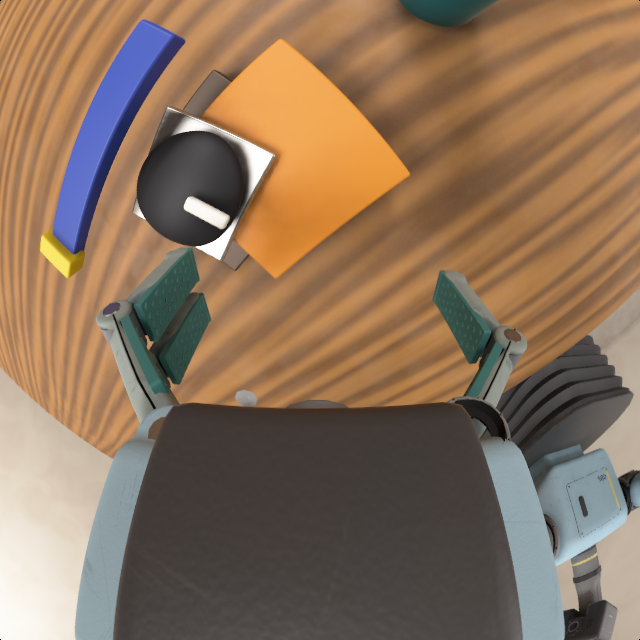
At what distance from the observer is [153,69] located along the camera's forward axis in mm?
63

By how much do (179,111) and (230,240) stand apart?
0.089 m

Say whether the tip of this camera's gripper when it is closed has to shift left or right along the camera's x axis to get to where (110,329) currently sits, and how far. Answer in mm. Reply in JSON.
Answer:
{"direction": "left", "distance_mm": 71}

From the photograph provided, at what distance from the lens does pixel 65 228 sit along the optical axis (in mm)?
104

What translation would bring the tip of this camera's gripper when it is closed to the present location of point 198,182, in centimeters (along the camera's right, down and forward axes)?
(-6.1, -5.2, -1.4)

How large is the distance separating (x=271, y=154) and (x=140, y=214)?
9.9 centimetres

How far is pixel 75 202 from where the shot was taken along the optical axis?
3.76 inches

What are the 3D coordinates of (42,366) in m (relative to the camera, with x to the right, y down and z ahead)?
(-0.703, 0.118, 0.425)

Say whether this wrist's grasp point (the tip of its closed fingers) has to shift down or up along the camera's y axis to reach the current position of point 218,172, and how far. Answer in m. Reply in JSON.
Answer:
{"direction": "up", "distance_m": 0.057}

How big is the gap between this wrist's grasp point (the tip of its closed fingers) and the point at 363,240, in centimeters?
11.3

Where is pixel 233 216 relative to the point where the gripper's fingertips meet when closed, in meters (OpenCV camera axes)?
(-0.048, -0.040, 0.009)

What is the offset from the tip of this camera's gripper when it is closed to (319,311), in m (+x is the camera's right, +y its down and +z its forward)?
(0.000, 0.009, 0.142)

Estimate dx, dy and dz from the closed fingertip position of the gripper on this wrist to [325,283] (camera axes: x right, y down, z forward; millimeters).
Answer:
(6, -16, 123)

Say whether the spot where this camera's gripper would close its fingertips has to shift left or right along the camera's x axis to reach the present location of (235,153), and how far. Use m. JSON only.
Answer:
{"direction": "left", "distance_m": 0.043}

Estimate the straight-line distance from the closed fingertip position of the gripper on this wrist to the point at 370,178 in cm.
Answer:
6.8

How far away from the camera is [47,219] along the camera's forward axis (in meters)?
0.209

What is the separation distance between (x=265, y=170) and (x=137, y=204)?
93mm

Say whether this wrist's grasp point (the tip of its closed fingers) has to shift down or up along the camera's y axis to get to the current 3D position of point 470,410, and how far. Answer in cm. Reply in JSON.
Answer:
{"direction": "down", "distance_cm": 3.7}

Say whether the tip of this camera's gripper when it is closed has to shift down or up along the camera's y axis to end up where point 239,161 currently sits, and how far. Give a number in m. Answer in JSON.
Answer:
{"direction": "up", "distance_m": 0.066}

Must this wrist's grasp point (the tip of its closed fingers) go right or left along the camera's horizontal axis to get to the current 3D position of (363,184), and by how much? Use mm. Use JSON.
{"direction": "right", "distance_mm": 25}
